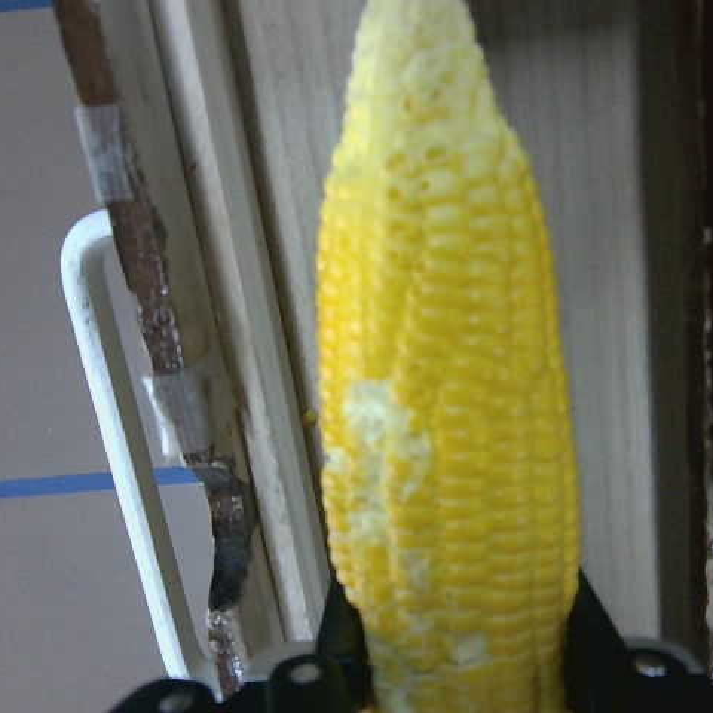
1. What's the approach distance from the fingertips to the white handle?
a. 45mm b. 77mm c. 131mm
a
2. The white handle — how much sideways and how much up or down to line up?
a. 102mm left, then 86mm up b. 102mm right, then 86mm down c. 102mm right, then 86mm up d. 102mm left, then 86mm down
a
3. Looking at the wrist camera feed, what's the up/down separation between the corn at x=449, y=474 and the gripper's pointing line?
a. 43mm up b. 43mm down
a
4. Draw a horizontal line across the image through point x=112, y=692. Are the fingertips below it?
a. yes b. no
b
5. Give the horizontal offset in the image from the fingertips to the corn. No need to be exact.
4mm left
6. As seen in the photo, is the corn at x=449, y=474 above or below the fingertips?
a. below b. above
b
